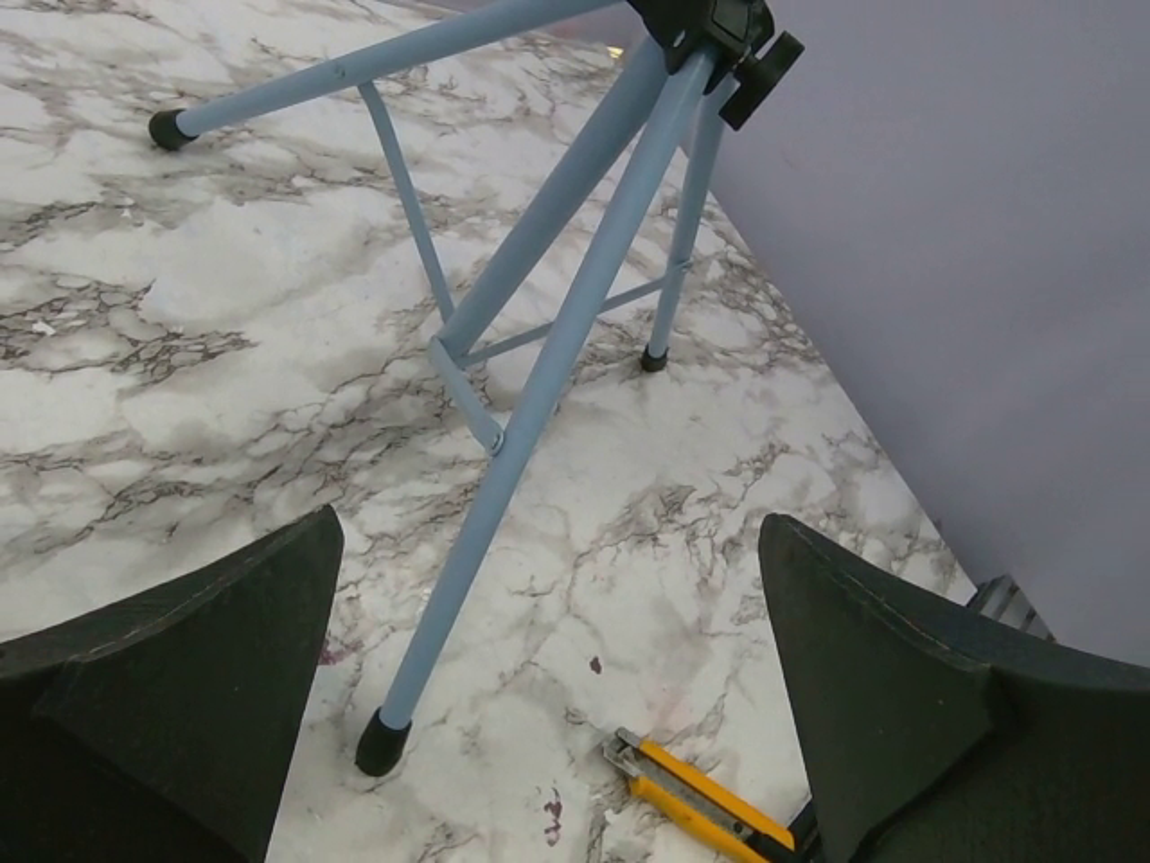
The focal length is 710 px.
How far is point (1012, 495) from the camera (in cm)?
69.0
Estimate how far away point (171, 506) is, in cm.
31.4
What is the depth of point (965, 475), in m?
0.715
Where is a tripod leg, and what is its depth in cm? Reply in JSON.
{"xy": [385, 736], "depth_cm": 29.4}
